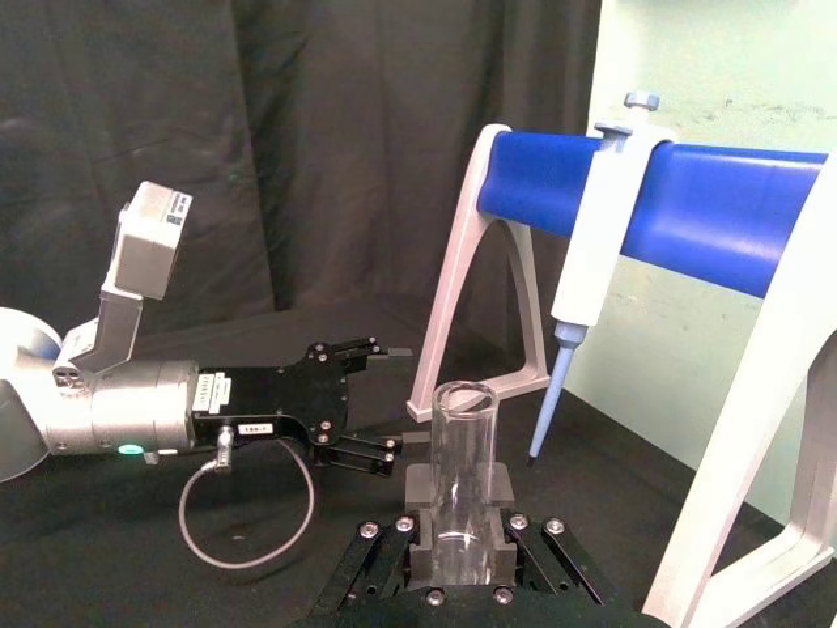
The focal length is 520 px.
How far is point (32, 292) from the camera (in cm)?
63.2
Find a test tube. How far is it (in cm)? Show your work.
Position in the image: (463, 428)
Edge pixels: (433, 483), (489, 484)
Size in the image = √((489 - 433)² + (484 - 483)²) = 56 px
Physical size ≈ 1.5 cm
Distance from the camera = focal length × physical size / size in the image = 520 × 1.5 / 56 = 13.9 cm
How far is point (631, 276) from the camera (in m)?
0.823
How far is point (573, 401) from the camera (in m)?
0.547
